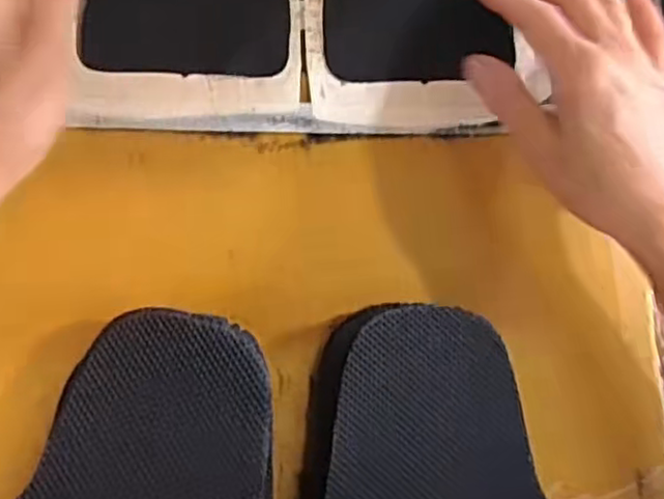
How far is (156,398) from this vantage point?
31.3cm

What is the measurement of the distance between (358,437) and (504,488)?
7.2 cm

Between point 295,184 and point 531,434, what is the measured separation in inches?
6.95

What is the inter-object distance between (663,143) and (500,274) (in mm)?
105

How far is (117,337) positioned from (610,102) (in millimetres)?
237

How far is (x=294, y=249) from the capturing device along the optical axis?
0.36 m

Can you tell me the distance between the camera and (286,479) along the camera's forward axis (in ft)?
1.14

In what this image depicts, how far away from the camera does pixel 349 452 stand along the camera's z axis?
319mm

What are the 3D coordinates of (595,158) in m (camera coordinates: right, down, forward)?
(0.116, -0.042, 0.314)

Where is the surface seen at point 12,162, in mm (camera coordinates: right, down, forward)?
(-119, -33, 259)

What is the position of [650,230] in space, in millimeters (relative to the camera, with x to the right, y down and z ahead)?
(137, -10, 311)

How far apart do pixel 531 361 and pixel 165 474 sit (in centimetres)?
19.2

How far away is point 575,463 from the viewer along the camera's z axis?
0.38 metres

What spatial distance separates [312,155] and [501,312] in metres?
0.13

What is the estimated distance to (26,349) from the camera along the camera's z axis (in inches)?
13.12

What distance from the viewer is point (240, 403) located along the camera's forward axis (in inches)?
12.39

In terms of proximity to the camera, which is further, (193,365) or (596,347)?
(596,347)

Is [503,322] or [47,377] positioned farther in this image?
[503,322]

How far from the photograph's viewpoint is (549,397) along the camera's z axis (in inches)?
15.12

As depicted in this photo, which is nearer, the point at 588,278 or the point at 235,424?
the point at 235,424

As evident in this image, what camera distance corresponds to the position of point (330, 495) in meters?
0.32
